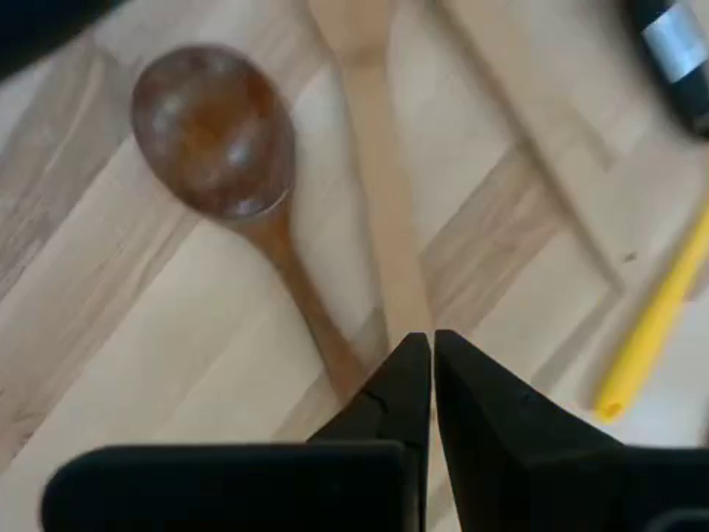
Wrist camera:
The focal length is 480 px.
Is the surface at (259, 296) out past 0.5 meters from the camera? No
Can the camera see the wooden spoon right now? Yes
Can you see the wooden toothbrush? No
